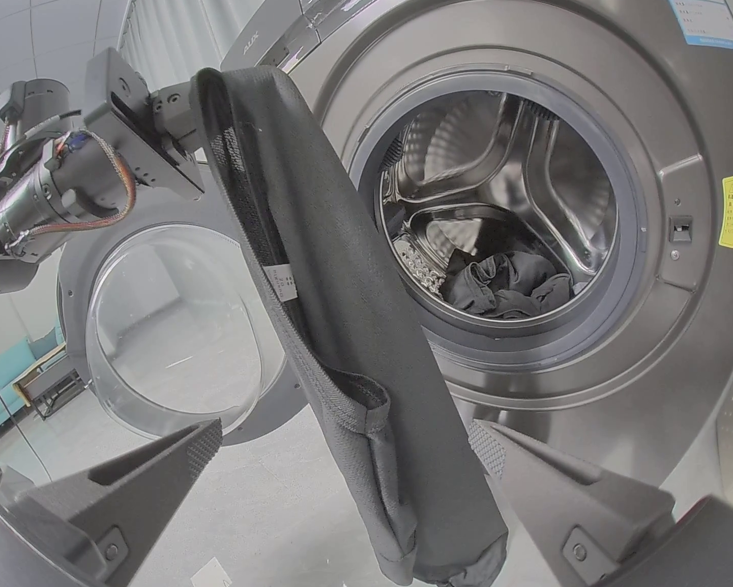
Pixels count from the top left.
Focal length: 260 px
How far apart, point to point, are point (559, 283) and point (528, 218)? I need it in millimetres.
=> 132 millimetres
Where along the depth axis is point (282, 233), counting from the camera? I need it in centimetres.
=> 12.5 centimetres
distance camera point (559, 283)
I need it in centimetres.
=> 40.9 centimetres
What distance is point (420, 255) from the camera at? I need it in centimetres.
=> 60.9 centimetres
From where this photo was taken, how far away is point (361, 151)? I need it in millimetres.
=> 270 millimetres
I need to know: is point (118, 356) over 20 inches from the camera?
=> nope
